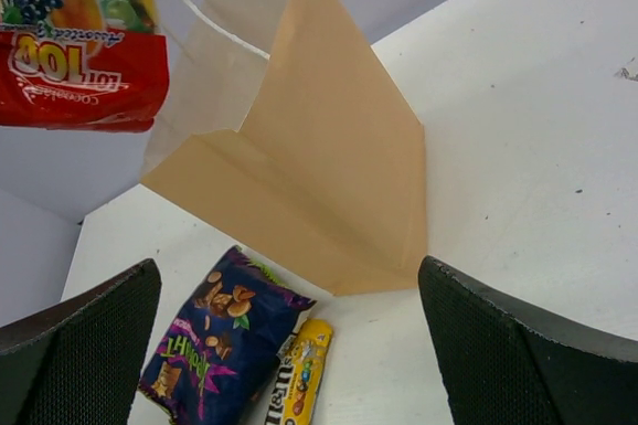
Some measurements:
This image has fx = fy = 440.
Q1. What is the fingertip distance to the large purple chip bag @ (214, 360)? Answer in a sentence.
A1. Distance is 35.1 centimetres.

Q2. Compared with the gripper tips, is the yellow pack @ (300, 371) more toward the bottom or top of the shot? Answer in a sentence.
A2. The yellow pack @ (300, 371) is nearer the bottom of the shot than the gripper tips.

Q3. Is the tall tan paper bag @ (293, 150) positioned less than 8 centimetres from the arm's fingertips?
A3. no

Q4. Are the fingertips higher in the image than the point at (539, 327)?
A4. Yes.

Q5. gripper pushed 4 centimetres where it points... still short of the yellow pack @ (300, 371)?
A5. yes

